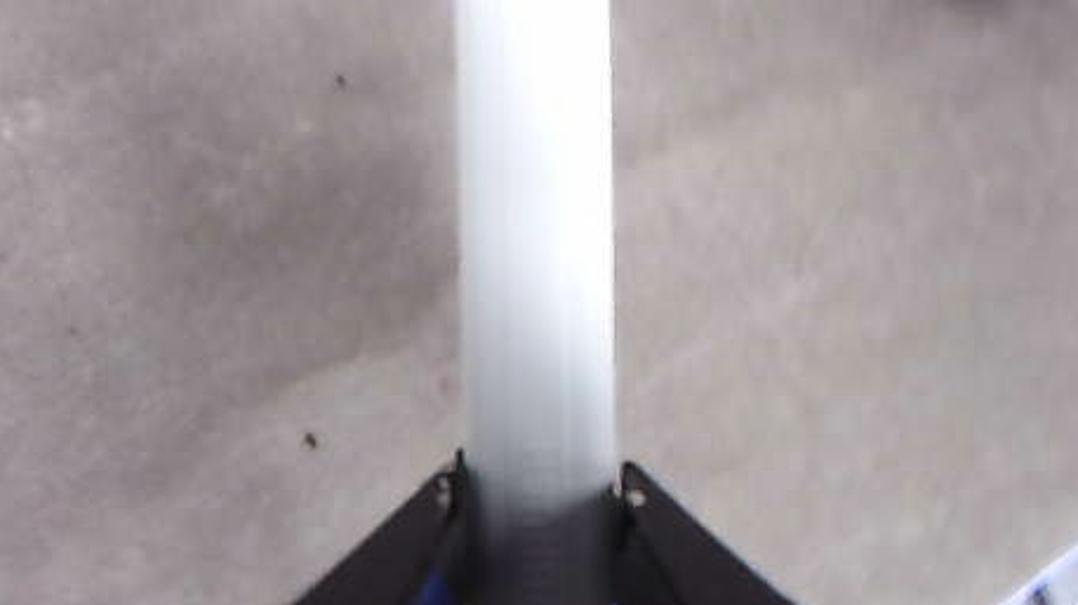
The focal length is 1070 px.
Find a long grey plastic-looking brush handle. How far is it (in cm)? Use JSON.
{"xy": [528, 142], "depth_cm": 11.3}
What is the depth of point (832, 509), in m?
0.326
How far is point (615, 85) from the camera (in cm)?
36.6
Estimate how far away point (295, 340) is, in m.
0.327
